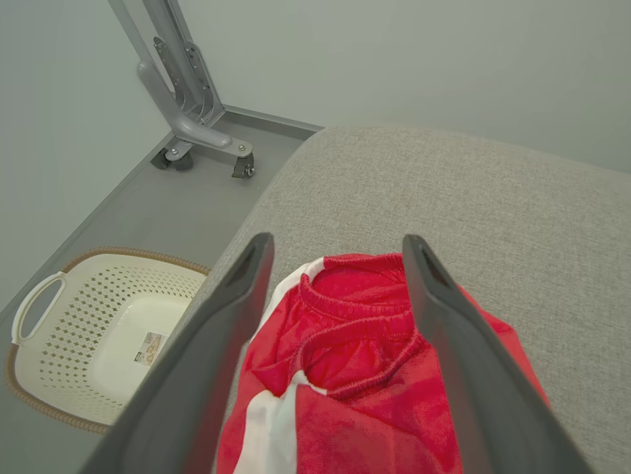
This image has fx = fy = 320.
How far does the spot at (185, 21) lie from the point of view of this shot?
about 689 millimeters

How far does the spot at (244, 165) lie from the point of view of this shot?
about 800 millimeters

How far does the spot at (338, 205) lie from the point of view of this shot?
about 290 millimeters

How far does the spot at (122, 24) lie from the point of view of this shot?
about 604 millimeters

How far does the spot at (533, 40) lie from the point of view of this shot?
about 439 millimeters

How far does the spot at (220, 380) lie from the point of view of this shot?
about 68 millimeters

